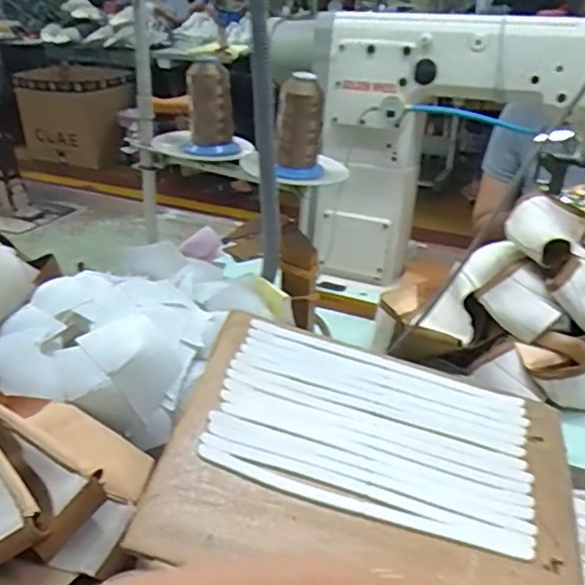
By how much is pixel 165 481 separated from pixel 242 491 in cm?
6.6

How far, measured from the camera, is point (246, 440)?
550mm

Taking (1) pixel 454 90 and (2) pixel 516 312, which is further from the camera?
(1) pixel 454 90

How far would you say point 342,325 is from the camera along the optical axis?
91.2cm

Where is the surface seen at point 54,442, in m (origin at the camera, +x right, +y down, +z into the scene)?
(-0.203, 0.128, 0.504)

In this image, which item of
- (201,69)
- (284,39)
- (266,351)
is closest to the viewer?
(266,351)

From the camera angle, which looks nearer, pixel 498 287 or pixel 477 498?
pixel 477 498

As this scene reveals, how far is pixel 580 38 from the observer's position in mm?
762

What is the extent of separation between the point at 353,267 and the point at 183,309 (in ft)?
1.259

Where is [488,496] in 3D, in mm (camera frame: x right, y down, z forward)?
(183, 191, 553)

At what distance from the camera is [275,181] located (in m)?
0.642

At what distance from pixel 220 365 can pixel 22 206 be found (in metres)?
1.008

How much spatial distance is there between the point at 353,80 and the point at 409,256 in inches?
13.78

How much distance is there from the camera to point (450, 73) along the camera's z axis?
84.7cm

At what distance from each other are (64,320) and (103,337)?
8.1cm

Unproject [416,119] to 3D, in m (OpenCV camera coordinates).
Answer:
(0.191, -0.266, 0.908)

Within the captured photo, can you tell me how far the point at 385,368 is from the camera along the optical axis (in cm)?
66.0

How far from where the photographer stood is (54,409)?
558mm

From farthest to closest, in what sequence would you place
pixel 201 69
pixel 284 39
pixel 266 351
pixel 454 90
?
pixel 284 39, pixel 454 90, pixel 201 69, pixel 266 351

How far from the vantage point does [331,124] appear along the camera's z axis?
934 mm

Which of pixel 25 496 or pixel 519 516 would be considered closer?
pixel 25 496

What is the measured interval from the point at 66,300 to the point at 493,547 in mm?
488

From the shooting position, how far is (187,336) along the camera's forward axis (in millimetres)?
624
